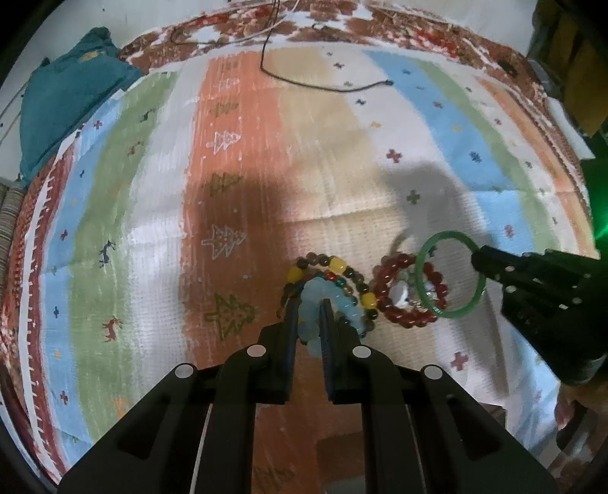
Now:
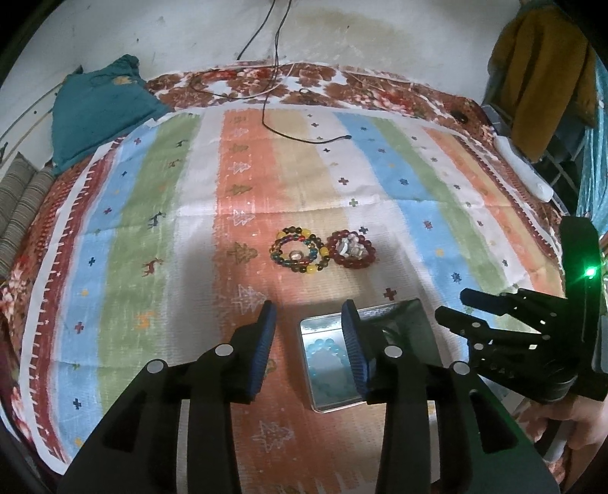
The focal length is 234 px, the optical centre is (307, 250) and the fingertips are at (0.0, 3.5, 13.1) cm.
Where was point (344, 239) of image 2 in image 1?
[401, 274]
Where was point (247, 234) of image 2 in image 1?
[236, 275]
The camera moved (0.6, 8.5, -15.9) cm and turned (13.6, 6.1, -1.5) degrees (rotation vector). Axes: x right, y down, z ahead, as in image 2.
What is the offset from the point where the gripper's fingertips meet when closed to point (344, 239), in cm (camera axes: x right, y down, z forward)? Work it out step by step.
Match in image 1: (401, 274)
Lens distortion: small
With the camera's turn undone = (401, 274) rotated by (-13.6, -6.1, 1.5) degrees = (376, 333)
Shift in y = 333 - 239 = 94 px
Pixels from centre = 333 - 250 = 83 px
Depth = (focal length * move down - pixels from centre * move ahead) / shift = (234 * 8.5 - 83 * (-15.9)) / 94 = (1989 - (-1319.7)) / 94 = 3308.7 / 94 = 35.2 cm
Right of the camera = (x - centre x) * depth / focal length = (344 - 307) * 35.2 / 234 = 5.6 cm
Down from the camera = (y - centre y) * depth / focal length = (239 - 250) * 35.2 / 234 = -1.7 cm
From the fingertips = (right, down, depth) - fingertips = (5.6, -1.7, 35.2) - (0.0, 3.5, 13.1) = (5.6, -5.2, 22.1) cm
Between the fingers? no
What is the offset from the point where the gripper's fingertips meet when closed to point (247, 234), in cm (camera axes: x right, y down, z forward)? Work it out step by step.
Match in image 1: (236, 275)
Lens distortion: small
With the camera's turn undone = (236, 275) rotated by (-13.6, -6.1, 1.5) degrees = (201, 334)
Shift in y = 334 - 234 = 100 px
Pixels from centre = 334 - 250 = 84 px
Depth = (focal length * move down - pixels from centre * move ahead) / shift = (234 * 8.5 - 84 * (-15.9)) / 100 = (1989 - (-1335.6)) / 100 = 3324.6 / 100 = 33.2 cm
Right of the camera ~ -8.7 cm
Down from the camera ~ -2.4 cm
From the fingertips = (right, down, depth) - fingertips = (-8.7, -2.4, 33.2) - (0.0, 3.5, 13.1) = (-8.7, -5.9, 20.1) cm
Between the fingers? no
